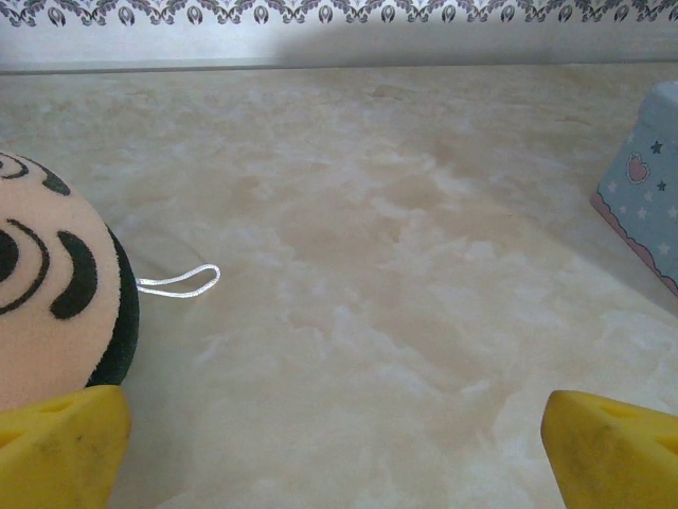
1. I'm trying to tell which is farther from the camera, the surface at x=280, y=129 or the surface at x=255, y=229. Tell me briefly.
The surface at x=280, y=129 is the farther one.
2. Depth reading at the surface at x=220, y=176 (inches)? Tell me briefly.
The depth is 11.0 inches.
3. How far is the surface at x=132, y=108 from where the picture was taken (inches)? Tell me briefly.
It's roughly 13.4 inches from the lens.
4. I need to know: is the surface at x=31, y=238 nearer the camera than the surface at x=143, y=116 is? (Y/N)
Y
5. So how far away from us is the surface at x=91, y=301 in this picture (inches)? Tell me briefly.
Its depth is about 4.9 inches.
